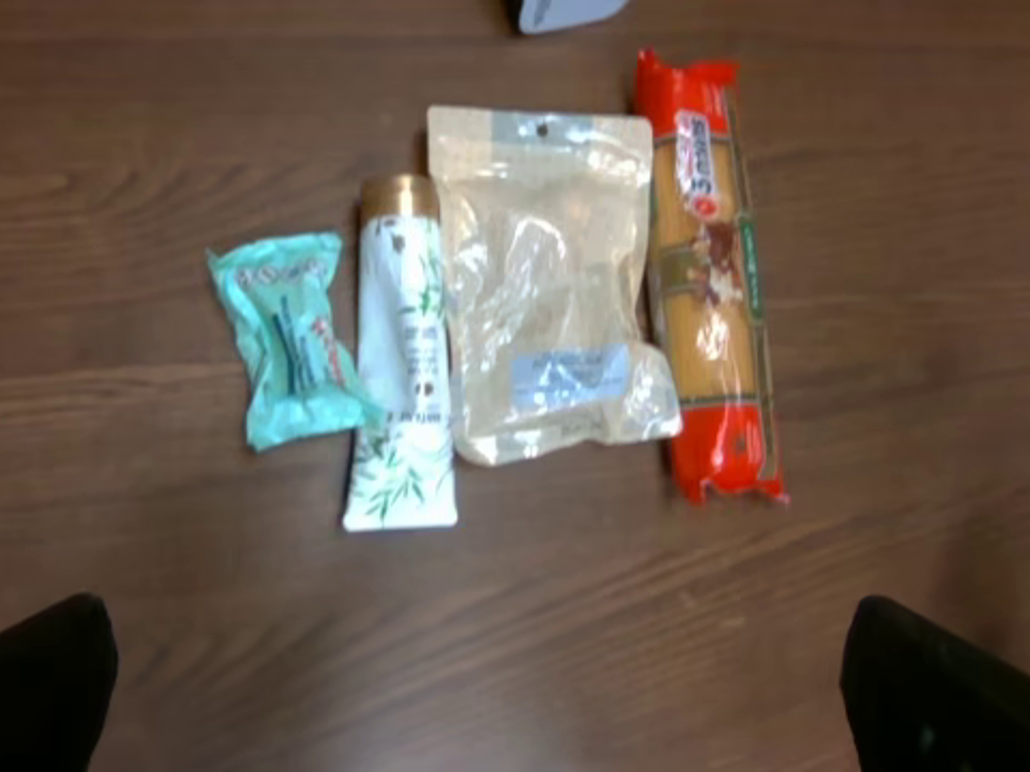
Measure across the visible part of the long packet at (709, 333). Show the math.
Real size ≈ 28.5 cm
Edges: (679, 70), (728, 492)
Size in pixels = √((728 − 679)² + (492 − 70)²) = 425 px
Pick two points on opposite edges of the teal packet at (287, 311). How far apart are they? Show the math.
Real size ≈ 12.2 cm
Edges: (270, 238), (316, 434)
Size in pixels = √((316 − 270)² + (434 − 238)²) = 201 px
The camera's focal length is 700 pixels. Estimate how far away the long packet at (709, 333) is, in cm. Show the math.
Distance = focal length × real size ÷ size in pixels = 700 × 28.5 ÷ 425 = 46.9 cm
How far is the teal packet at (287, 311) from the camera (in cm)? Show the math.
Distance = focal length × real size ÷ size in pixels = 700 × 12.2 ÷ 201 = 42.5 cm
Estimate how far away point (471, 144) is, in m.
0.451
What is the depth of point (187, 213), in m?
0.430
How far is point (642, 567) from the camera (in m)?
0.466
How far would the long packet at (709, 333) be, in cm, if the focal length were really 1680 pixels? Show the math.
Distance = focal length × real size ÷ size in pixels = 1680 × 28.5 ÷ 425 = 112.7 cm
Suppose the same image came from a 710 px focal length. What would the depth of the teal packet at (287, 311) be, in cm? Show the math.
Distance = focal length × real size ÷ size in pixels = 710 × 12.2 ÷ 201 = 43.1 cm
